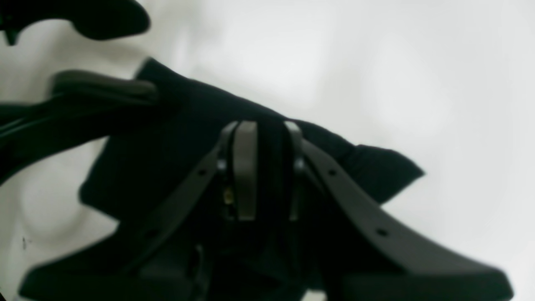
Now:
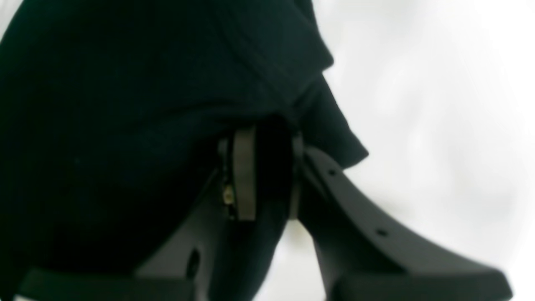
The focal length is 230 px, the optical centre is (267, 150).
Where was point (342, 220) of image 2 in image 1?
on the gripper
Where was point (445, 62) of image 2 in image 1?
[387, 128]
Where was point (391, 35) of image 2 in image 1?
[357, 115]
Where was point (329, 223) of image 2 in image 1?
on the gripper
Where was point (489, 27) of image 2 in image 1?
[406, 110]
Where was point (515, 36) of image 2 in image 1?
[420, 114]
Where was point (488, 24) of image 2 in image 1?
[405, 108]
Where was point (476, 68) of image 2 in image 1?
[404, 131]
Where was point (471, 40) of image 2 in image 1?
[398, 117]
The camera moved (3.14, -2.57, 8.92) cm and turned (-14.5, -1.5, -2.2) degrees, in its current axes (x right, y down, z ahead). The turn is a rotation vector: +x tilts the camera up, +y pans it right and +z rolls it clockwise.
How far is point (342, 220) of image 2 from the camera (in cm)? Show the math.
Match in image 1: it moves with the camera, so can't triangulate
Estimated depth ~ 6.4 cm
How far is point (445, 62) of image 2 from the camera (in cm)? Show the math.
Match in image 1: (387, 128)
Lens distortion: small
Without the rotation = (387, 128) rotated by (14.5, 1.5, 2.2) degrees = (404, 71)
Shift in x = 404 - 445 = -41 px
Pixels from centre = 404 - 267 = 137 px
Depth = (focal length * move right - pixels from centre * move ahead) / shift = (230 * 3.14 - 137 * 8.92) / (-41) = (722.2 - 1222.04) / (-41) = -499.84 / (-41) = 12.2 cm
